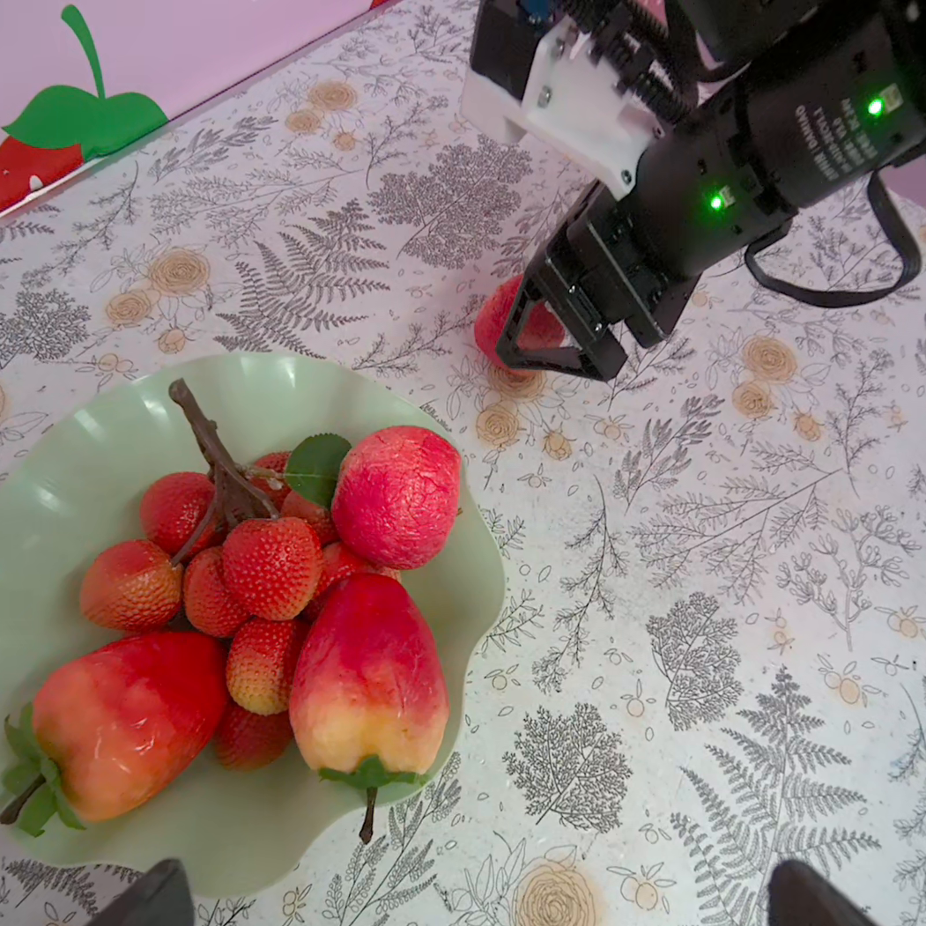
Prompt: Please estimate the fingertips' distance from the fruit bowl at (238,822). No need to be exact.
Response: About 18 cm.

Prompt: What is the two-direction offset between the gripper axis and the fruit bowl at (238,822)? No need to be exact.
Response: Left: 10 cm, down: 11 cm.

